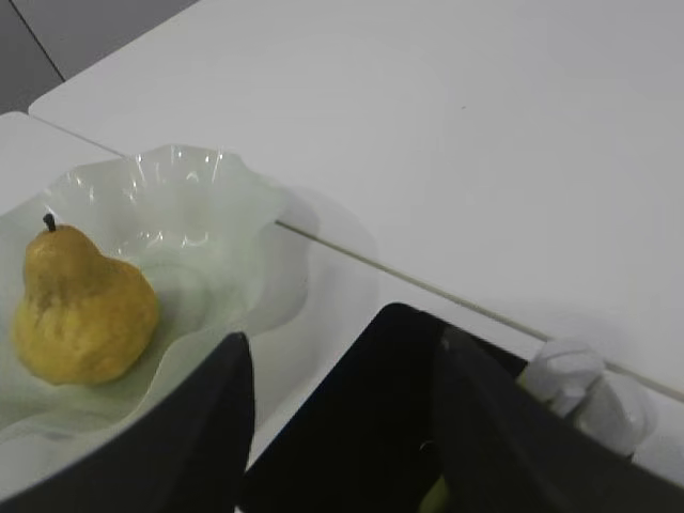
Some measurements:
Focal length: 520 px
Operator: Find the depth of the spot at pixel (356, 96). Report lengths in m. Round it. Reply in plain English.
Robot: In this image, the depth of the spot at pixel (356, 96) is roughly 0.47 m.
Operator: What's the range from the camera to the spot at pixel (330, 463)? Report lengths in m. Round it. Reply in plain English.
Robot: The distance from the camera to the spot at pixel (330, 463) is 0.14 m.
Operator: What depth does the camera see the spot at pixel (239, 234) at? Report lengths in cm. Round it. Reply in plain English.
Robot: The distance from the camera to the spot at pixel (239, 234) is 32 cm.
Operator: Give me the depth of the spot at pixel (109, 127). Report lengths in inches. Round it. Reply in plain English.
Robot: The camera is separated from the spot at pixel (109, 127) by 22 in.
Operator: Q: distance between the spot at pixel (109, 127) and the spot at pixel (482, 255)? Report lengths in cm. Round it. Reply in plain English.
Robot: Straight-line distance, the spot at pixel (109, 127) to the spot at pixel (482, 255): 43 cm.
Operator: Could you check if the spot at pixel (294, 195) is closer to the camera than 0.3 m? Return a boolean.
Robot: false
